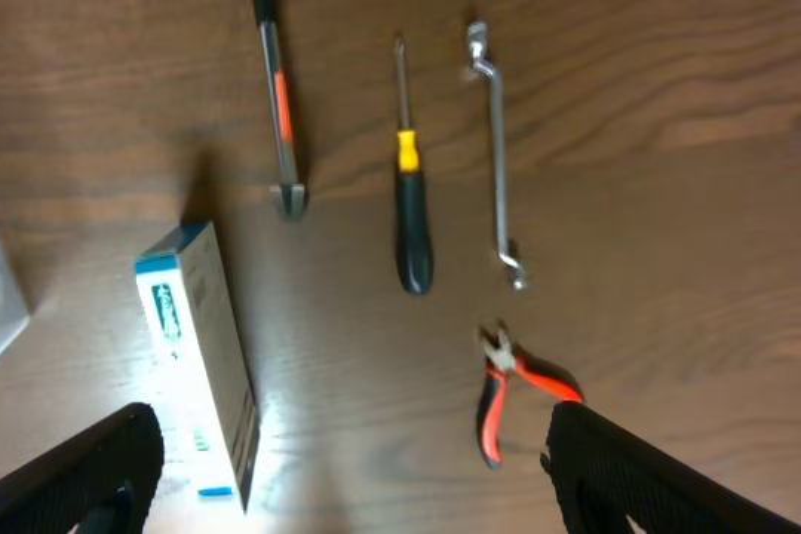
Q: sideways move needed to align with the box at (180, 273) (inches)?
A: 2.9 inches to the left
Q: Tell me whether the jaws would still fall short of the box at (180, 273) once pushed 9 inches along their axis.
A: no
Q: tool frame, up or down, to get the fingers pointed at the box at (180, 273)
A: down
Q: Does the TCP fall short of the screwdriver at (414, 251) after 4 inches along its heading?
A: yes
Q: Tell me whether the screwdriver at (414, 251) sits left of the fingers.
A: no
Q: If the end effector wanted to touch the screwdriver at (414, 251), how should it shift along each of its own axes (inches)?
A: 1.6 inches to the right, then 1.6 inches down, then 7.6 inches forward
